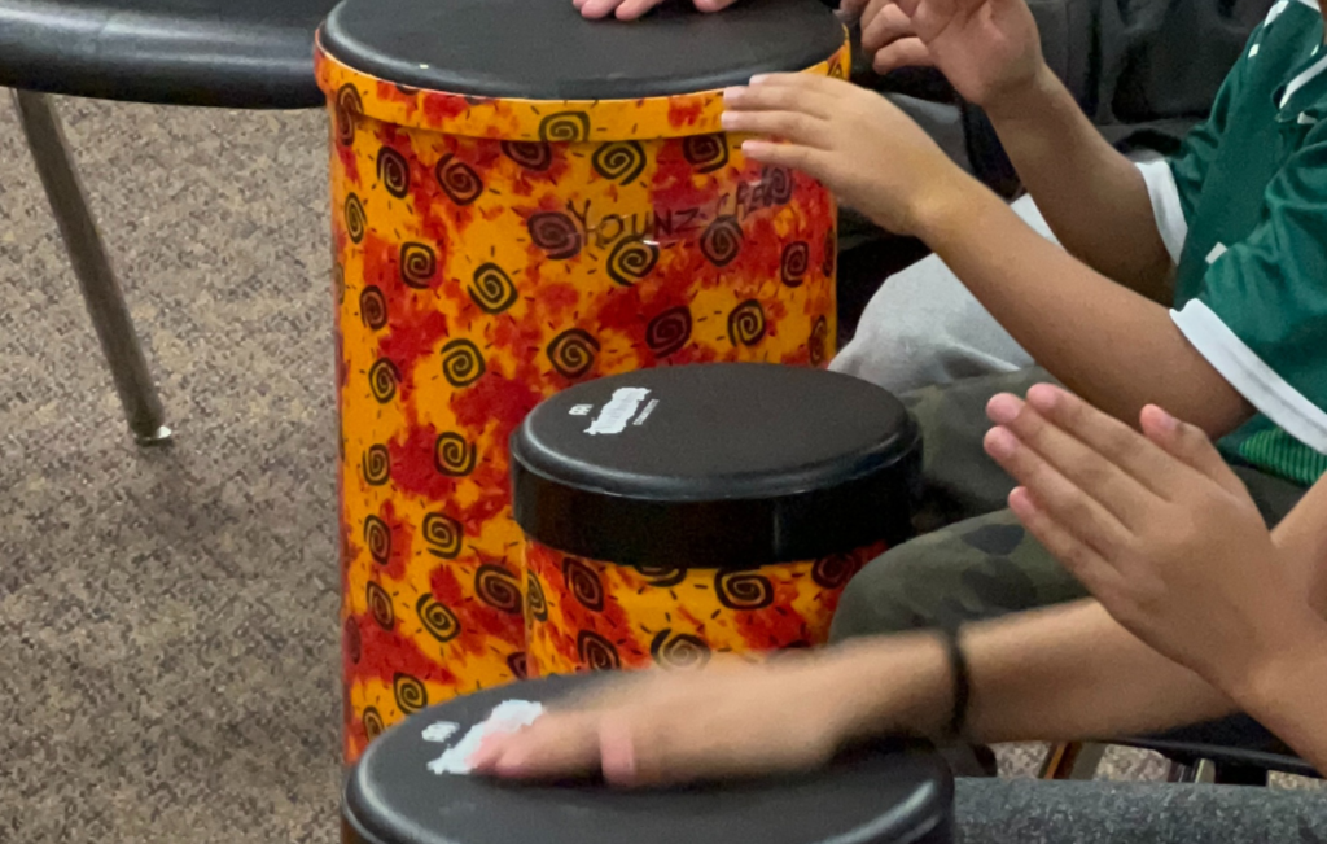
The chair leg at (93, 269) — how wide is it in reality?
0.1 ft.

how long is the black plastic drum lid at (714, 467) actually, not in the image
0.6 ft.

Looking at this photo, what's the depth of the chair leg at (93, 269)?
7.4 ft.

